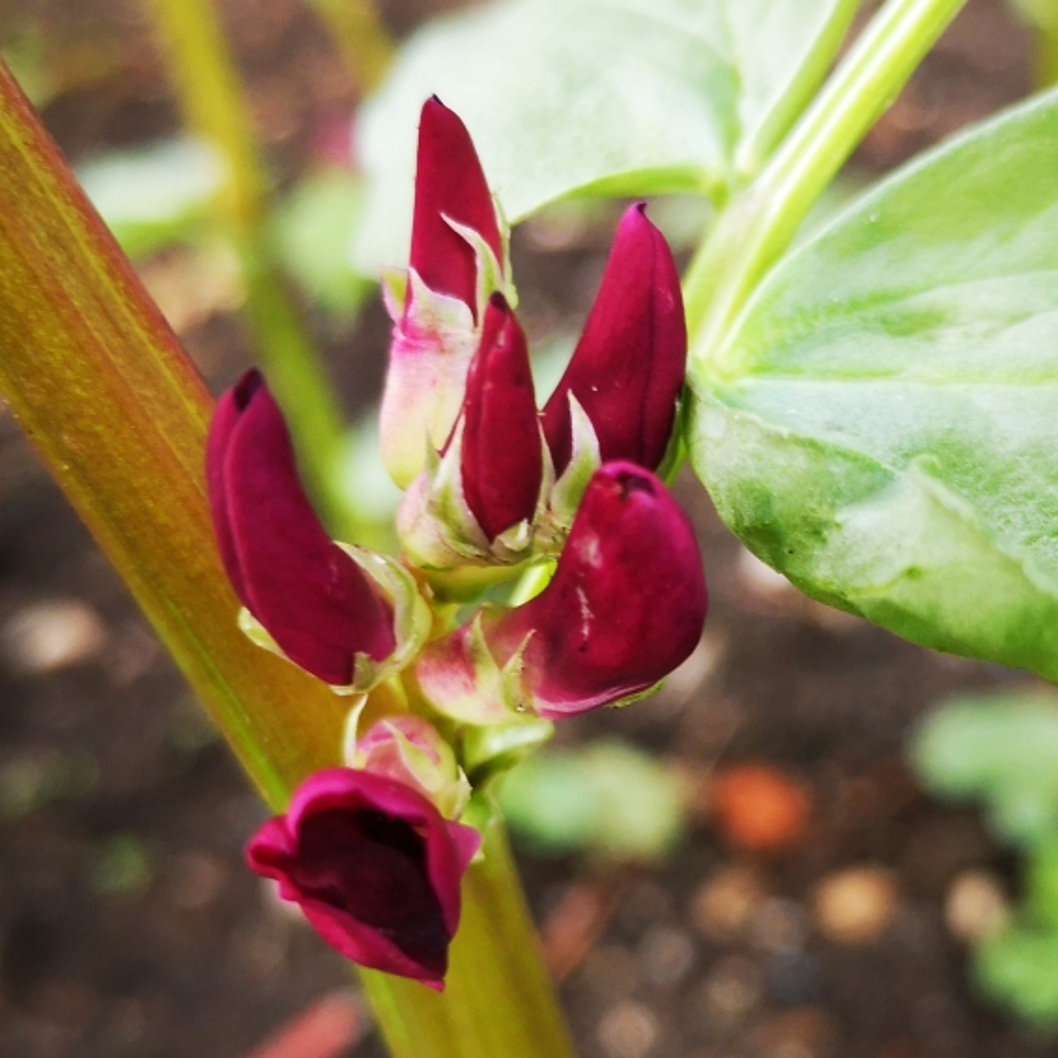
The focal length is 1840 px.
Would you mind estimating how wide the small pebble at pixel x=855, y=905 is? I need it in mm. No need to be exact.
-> 11 mm.
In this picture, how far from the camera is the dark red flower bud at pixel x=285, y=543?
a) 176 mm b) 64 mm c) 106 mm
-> c)
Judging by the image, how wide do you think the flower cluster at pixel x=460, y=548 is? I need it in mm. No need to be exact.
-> 30 mm.
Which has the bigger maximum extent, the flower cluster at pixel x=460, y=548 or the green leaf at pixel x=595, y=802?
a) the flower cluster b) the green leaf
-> a)
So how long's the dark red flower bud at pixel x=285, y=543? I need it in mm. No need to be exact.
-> 18 mm.
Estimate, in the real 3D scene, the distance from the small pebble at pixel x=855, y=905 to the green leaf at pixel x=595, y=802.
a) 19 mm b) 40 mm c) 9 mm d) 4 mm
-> b)
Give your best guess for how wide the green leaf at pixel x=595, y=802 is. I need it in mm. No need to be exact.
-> 16 mm.
